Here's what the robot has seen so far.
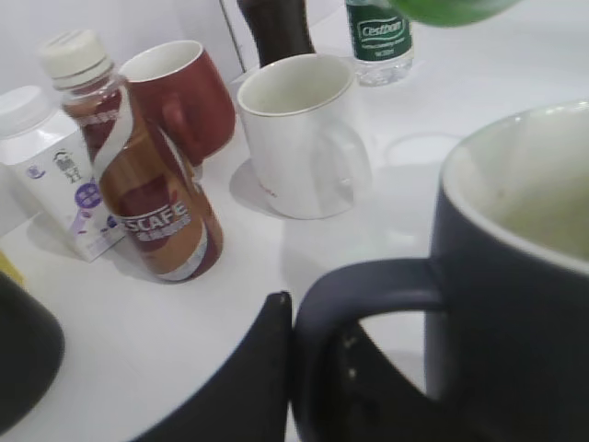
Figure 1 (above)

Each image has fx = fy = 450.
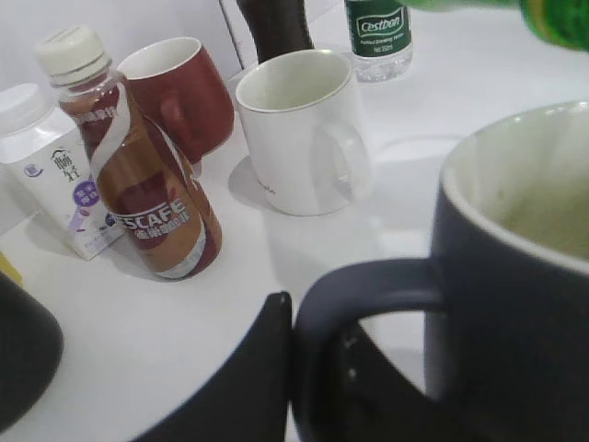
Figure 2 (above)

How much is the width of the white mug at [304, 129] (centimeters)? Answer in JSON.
{"estimate_cm": 7.8}
